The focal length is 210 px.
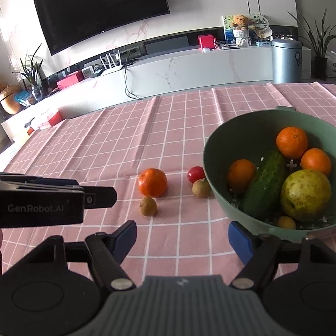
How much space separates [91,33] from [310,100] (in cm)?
182.2

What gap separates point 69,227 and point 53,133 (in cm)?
43.9

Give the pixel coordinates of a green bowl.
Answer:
(214, 182)

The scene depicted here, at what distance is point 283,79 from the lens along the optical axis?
1309 mm

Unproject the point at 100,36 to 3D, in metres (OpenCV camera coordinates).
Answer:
(-0.656, -1.237, 1.589)

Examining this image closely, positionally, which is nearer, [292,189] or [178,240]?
[292,189]

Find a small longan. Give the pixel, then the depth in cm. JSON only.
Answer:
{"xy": [286, 222], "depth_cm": 18.9}

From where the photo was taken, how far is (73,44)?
5.059 feet

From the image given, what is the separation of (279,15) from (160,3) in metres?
1.075

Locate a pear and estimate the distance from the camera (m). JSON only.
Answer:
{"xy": [306, 195], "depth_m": 0.175}

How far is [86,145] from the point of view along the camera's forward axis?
0.483 meters

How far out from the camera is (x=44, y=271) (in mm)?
56

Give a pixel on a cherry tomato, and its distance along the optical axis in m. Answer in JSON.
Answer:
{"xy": [196, 174], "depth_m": 0.288}

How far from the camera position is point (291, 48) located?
1.102m

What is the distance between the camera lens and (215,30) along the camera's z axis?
5.036ft

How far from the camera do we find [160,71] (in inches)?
62.64

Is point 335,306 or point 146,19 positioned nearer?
point 335,306

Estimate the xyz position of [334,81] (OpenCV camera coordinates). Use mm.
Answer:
(1557, -850, 1360)

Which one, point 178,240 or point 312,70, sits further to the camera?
point 312,70

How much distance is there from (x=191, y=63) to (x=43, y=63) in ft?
5.203

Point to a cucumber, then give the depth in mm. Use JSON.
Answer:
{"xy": [264, 185], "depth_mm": 199}

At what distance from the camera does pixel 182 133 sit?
41.4 centimetres
